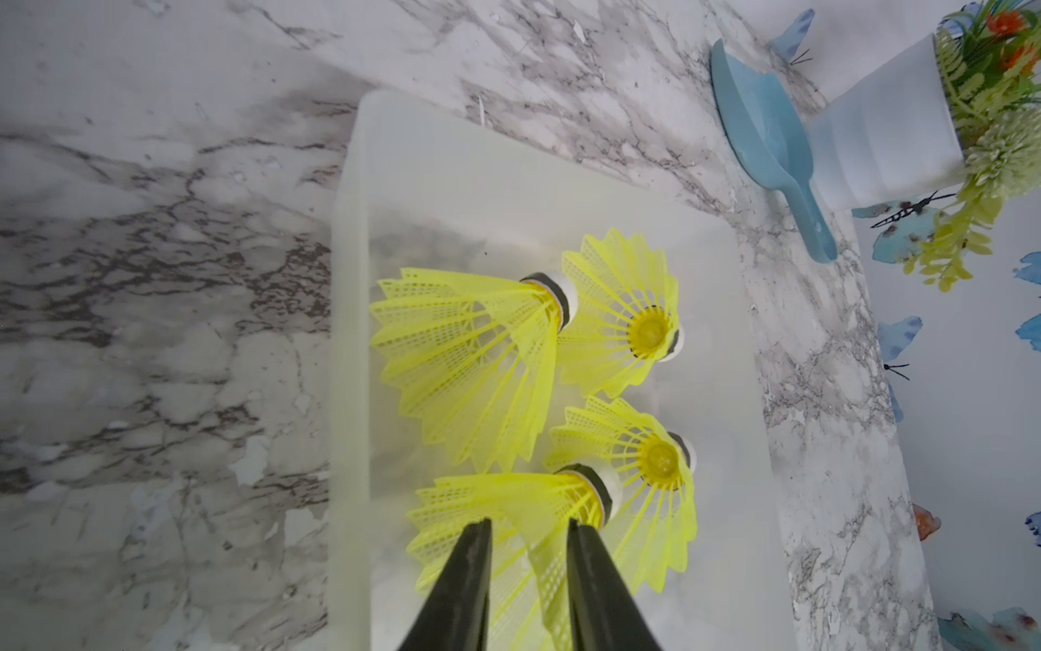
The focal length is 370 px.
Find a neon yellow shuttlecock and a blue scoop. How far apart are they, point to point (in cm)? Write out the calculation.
Neon yellow shuttlecock: pixel (623, 333), depth ≈ 14.5 cm
Blue scoop: pixel (775, 123), depth ≈ 37.0 cm
Offset in the image plane ≈ 29.2 cm
Depth offset = 37.0 − 14.5 = 22.5 cm
Distance = √(offset in the image plane² + depth offset²) = √(29.2² + 22.5²) = 36.9 cm
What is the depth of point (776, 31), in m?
0.405
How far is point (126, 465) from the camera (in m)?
0.093
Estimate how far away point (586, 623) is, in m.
0.069
